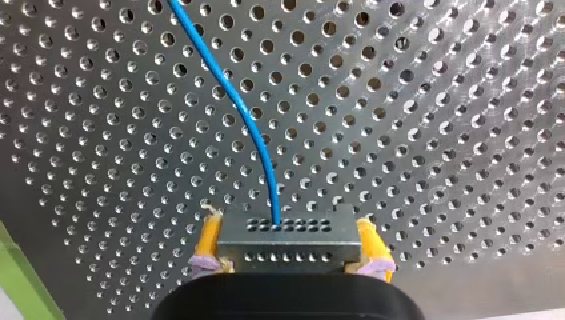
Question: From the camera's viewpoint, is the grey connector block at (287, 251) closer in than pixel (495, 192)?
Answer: Yes

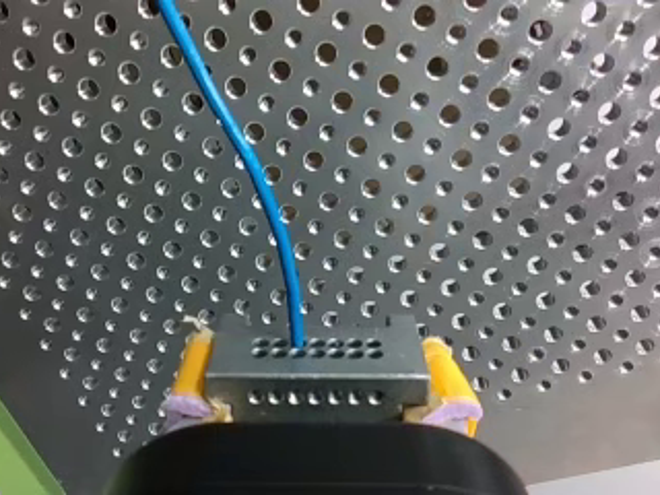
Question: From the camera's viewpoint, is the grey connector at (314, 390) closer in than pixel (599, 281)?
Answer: Yes

